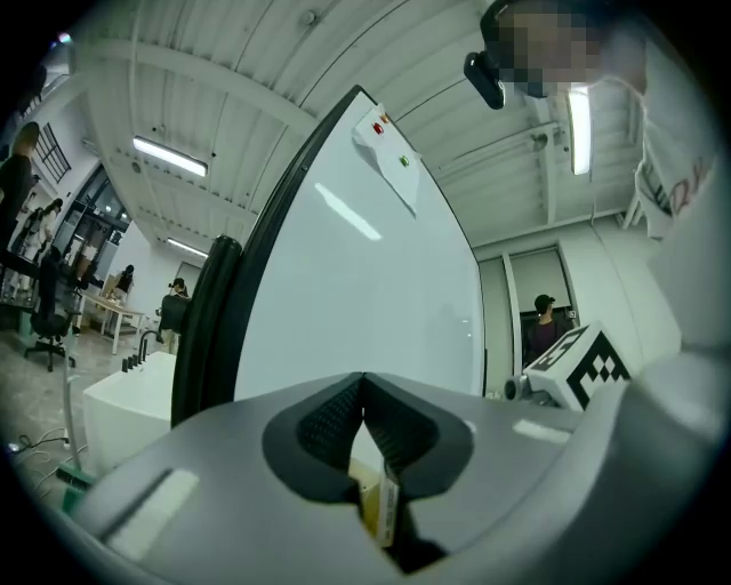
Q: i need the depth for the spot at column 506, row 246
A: 195.6 cm
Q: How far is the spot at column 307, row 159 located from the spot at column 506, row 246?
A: 275.8 cm
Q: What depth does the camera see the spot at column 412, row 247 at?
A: 30.4 cm
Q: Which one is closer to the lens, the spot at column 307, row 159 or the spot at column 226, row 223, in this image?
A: the spot at column 307, row 159
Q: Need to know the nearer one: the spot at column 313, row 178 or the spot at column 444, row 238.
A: the spot at column 313, row 178
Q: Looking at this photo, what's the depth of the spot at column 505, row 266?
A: 193.0 cm
